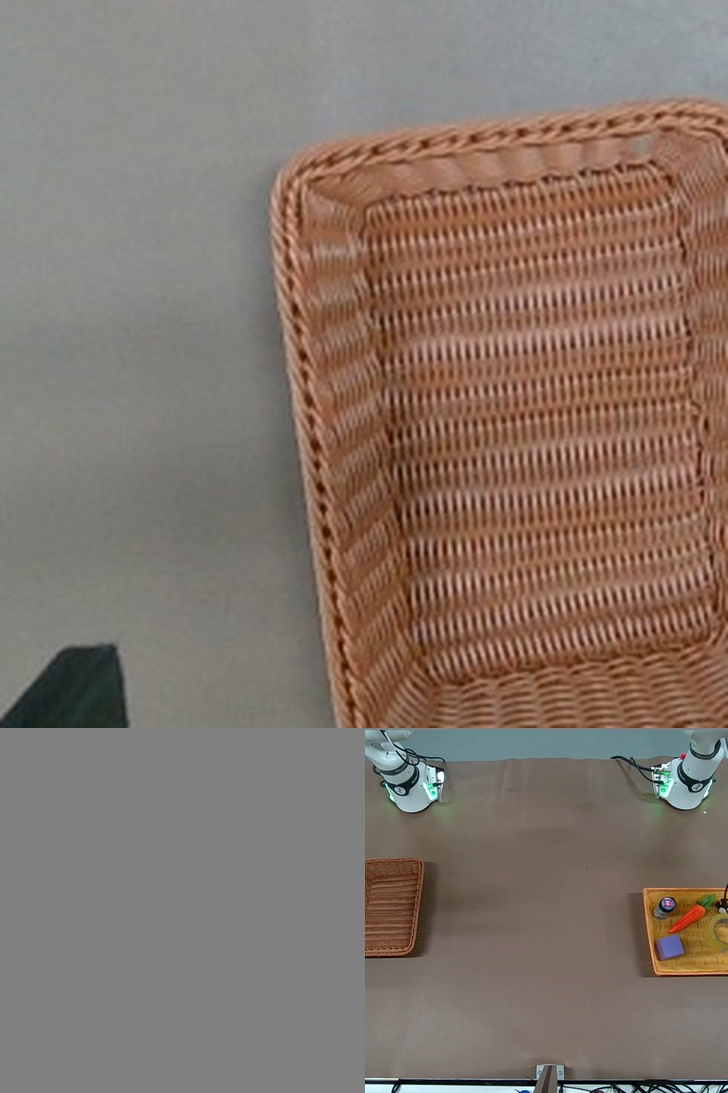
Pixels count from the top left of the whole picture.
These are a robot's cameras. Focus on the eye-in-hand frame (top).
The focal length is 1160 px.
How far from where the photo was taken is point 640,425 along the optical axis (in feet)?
2.055

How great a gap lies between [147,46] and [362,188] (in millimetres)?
140

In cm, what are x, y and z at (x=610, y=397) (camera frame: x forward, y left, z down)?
(62.5, -13.5, 1.9)

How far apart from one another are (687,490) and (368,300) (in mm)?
205

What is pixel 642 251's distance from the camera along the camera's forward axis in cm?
60.6

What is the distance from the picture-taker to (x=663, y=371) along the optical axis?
0.618m

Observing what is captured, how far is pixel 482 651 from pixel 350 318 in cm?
20.6

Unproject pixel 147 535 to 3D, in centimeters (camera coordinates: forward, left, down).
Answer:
(67.7, 11.6, 9.3)

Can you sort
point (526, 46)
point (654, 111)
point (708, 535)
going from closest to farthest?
point (654, 111) → point (526, 46) → point (708, 535)

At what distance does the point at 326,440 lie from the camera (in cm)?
59.9

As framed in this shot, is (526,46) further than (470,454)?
No

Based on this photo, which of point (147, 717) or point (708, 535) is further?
point (147, 717)

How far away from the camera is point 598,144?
1.875 feet

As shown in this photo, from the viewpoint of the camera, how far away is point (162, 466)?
0.668 m

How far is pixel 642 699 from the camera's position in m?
0.635

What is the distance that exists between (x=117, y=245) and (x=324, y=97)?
13.8 cm

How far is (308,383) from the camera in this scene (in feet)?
1.931

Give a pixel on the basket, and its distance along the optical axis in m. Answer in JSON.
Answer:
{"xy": [539, 448], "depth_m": 0.637}
